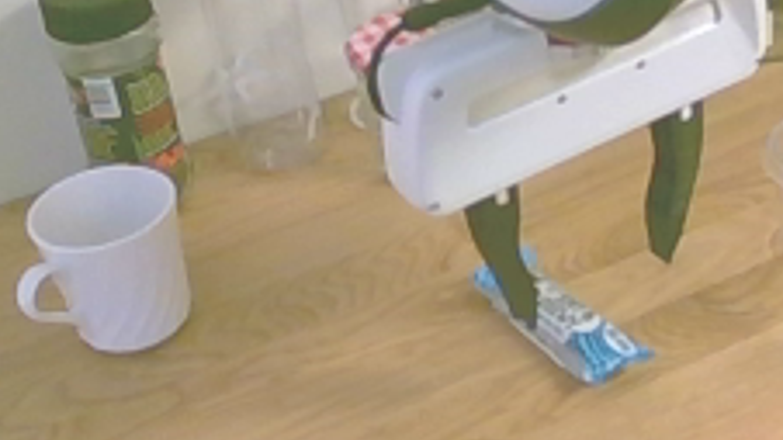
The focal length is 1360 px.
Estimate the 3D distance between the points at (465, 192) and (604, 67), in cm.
8.7
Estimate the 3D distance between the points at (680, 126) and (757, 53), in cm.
5.1
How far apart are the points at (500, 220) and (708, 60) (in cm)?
12.7
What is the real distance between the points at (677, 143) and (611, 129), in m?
0.053
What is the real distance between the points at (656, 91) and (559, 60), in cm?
6.2
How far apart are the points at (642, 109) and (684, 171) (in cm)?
6.1
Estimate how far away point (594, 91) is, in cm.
62.7
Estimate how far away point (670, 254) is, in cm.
72.3
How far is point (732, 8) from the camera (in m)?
0.648
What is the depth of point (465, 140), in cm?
60.1
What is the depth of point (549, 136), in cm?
62.5
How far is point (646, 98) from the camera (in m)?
0.646
